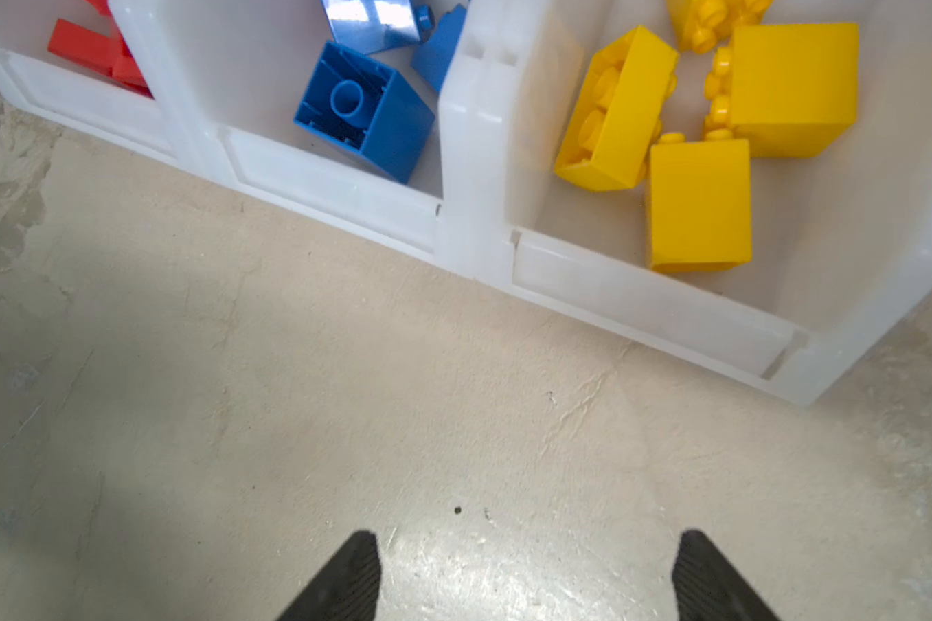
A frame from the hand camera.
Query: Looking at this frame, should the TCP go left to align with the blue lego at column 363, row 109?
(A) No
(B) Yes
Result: B
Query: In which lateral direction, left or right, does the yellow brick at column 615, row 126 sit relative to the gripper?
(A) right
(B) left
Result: A
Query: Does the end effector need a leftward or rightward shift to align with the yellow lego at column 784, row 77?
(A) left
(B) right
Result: B
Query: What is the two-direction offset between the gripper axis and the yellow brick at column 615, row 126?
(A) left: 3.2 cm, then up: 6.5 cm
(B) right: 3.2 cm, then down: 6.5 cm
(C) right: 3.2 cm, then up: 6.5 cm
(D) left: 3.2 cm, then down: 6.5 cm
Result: C
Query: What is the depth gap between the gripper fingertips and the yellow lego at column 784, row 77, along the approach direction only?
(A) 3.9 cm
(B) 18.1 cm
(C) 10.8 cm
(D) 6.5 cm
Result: C
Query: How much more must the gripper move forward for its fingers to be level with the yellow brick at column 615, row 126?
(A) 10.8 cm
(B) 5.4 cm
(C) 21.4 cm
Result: A
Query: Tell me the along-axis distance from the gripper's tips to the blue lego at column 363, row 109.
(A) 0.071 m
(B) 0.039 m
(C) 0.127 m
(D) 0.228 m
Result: C
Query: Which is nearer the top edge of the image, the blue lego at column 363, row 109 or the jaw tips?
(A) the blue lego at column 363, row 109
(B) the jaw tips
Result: A
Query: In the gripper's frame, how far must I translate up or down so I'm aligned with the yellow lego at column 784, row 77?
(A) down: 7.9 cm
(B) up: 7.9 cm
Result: B
